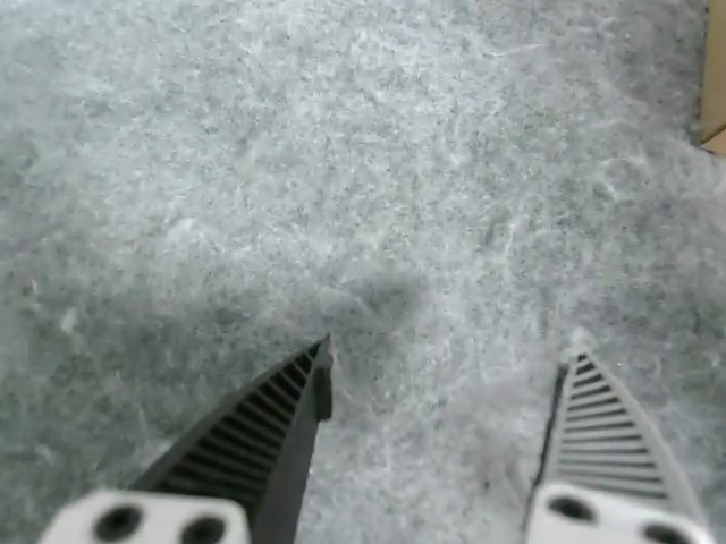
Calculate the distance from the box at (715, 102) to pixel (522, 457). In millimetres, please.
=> 158 millimetres
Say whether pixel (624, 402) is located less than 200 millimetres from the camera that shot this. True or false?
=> true
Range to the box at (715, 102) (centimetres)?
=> 20.0 centimetres
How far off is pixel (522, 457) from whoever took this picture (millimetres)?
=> 155 millimetres
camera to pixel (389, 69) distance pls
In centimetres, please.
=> 19.6 centimetres
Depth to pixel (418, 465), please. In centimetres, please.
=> 15.0 centimetres
